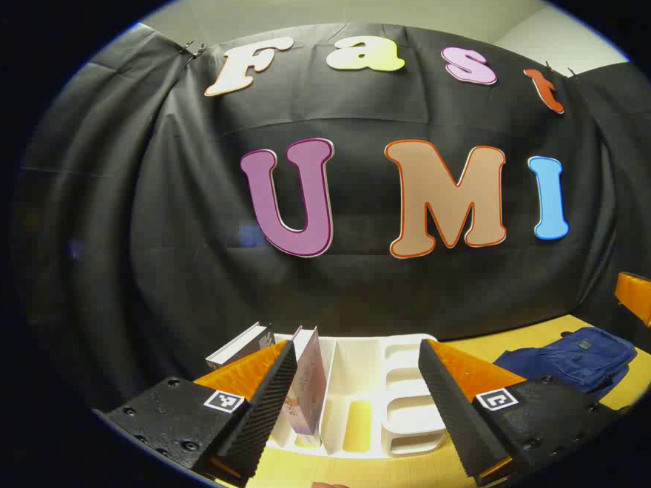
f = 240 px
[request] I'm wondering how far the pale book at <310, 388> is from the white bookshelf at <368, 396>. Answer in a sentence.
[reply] The actual distance between the white bookshelf at <368, 396> and the pale book at <310, 388> is close to 18.3 cm.
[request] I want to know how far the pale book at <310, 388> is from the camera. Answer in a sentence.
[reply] The distance from the camera to the pale book at <310, 388> is 29.1 cm.
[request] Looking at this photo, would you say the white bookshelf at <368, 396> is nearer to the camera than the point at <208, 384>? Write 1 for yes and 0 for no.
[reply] 0
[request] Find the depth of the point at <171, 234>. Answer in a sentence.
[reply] Relative to the camera, the point at <171, 234> sits at a depth of 56.9 cm.
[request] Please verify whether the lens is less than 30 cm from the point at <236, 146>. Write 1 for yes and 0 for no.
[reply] 0
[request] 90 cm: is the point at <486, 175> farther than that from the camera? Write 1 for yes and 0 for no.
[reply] 0
